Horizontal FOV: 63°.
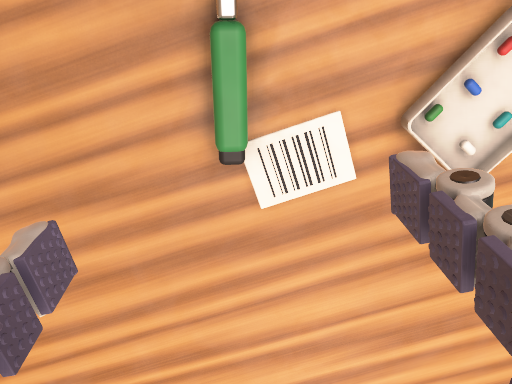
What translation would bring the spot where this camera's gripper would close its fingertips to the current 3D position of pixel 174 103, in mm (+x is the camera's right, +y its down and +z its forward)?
(-70, -95, 262)

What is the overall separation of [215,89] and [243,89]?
2.5 cm

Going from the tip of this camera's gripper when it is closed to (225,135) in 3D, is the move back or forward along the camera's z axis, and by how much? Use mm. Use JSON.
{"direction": "forward", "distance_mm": 244}

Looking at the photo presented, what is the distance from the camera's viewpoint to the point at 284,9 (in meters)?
0.382

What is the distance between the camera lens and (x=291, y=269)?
19.91 inches

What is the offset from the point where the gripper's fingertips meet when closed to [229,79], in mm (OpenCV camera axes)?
(-13, -108, 223)

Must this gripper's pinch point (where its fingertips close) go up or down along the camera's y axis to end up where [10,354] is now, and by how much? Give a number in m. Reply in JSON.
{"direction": "down", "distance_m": 0.035}

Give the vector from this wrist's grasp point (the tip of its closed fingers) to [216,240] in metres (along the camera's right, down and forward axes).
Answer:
(-0.035, 0.048, 0.332)

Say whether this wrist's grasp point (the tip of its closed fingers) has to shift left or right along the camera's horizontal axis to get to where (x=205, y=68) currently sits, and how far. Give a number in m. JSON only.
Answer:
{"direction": "left", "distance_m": 0.038}

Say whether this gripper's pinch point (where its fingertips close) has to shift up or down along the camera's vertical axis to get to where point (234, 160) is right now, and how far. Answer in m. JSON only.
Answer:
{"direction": "up", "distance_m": 0.039}

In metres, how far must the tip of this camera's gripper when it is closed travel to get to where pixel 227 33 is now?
0.253

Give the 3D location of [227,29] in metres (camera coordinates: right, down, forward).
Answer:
(-0.024, -0.138, 0.356)

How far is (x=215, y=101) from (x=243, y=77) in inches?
1.32

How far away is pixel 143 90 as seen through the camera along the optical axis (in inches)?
15.91

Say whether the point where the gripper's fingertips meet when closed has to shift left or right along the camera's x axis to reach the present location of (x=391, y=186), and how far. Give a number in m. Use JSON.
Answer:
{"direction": "right", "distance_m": 0.057}

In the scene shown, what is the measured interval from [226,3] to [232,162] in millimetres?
141

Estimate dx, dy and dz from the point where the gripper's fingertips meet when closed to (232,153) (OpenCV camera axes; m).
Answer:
(-0.012, -0.045, 0.255)

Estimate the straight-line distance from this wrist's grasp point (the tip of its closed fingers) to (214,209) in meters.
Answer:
0.317

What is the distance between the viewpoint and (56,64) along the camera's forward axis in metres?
0.389

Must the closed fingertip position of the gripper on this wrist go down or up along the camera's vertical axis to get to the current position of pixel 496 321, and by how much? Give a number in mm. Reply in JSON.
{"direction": "down", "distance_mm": 21}
